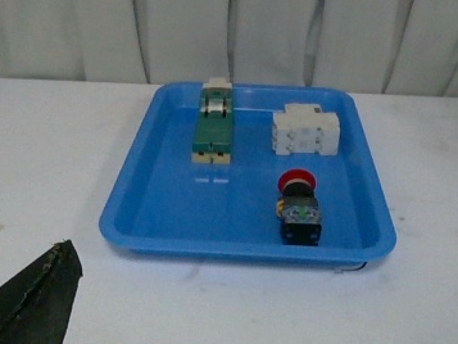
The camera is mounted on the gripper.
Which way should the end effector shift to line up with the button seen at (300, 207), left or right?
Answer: Right
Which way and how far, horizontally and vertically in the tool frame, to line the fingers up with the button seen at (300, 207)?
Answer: 0.056 meters right, then 0.218 meters down
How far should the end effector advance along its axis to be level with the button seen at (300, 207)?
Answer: 0.299 meters
